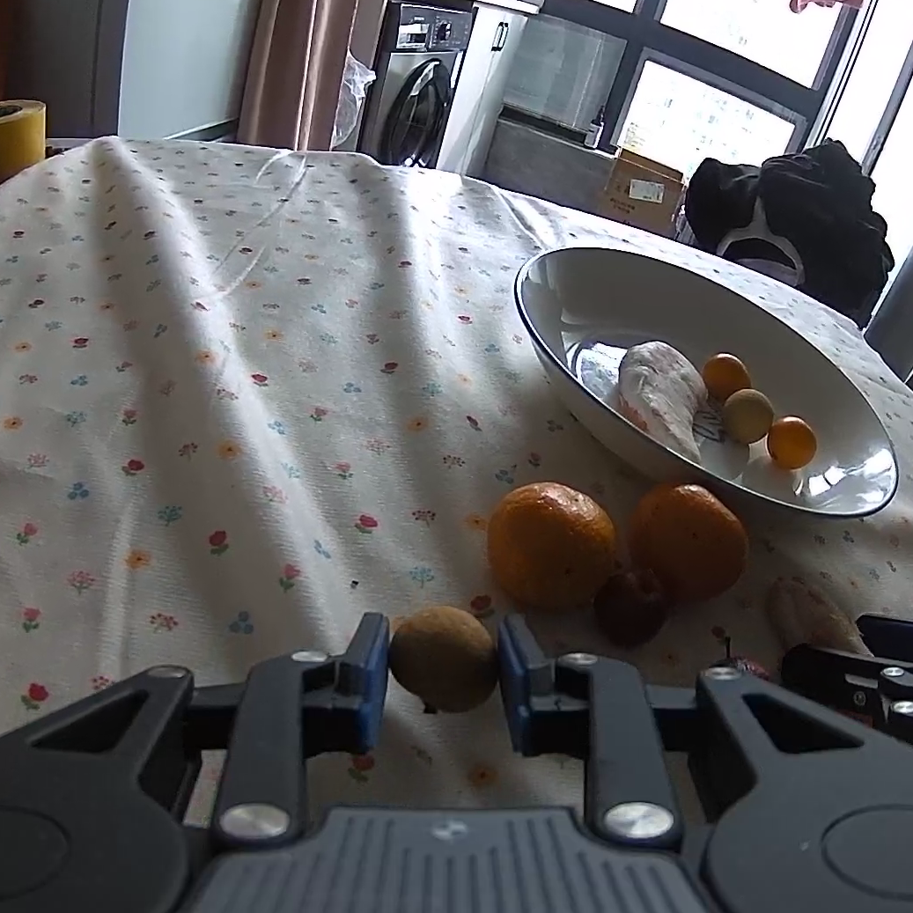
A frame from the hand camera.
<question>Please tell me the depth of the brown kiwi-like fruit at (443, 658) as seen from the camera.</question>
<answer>It's about 5.0 in away.</answer>
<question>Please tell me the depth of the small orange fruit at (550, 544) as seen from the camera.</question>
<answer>It's about 7.4 in away.</answer>
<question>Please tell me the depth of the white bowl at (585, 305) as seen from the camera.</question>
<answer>It's about 13.1 in away.</answer>
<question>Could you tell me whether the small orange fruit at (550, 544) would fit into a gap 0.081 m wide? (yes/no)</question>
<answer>Yes</answer>
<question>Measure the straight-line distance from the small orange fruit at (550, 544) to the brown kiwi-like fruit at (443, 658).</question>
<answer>Around 2.7 in.</answer>
